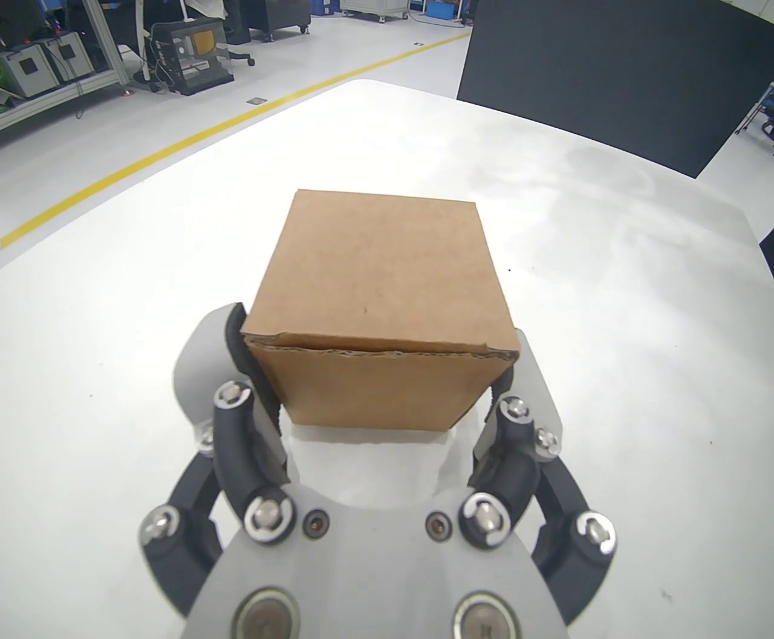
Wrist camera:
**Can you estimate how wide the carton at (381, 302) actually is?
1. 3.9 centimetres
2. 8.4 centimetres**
2.

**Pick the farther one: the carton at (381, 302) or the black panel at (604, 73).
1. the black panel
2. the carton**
1.

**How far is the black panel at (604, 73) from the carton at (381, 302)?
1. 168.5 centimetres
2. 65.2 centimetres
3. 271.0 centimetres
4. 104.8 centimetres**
4.

